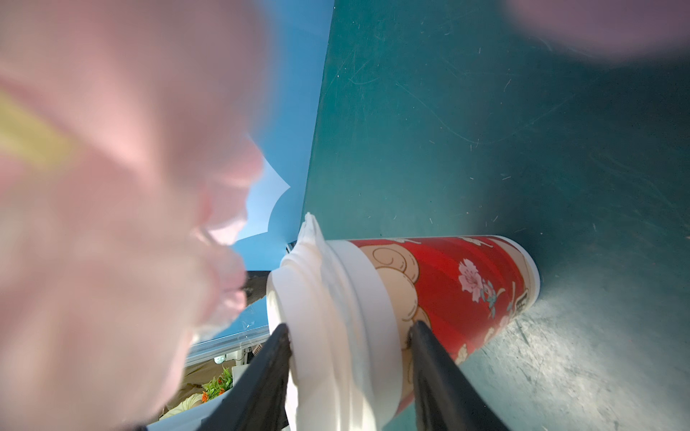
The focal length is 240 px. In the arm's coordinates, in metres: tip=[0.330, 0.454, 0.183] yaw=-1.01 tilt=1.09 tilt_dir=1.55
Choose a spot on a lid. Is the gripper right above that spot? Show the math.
Lid: pixel (335, 317)
Going straight down, the gripper lands at: (345, 345)
Gap right in the image ≈ 0.006 m (measured in the arm's xy plane; from this camera angle, the point appears left of the landing spot)
Gap up in the image ≈ 0.014 m
Image right, in the arm's axes = (cos(yaw), sin(yaw)) = (cos(-1.01), sin(-1.01)) = (0.532, -0.847)
Image up, in the arm's axes = (-sin(yaw), cos(yaw)) = (0.847, 0.532)
Move = gap right · image right + gap up · image up = 0.006 · (0.532, -0.847) + 0.014 · (0.847, 0.532) = (0.015, 0.002) m
Target = tip + move = (0.330, 0.454) + (0.015, 0.002) = (0.345, 0.456) m
Length of the move = √(0.015² + 0.002²) = 0.015 m
Lined up (within 0.02 m)? 0.015 < 0.02, so yes
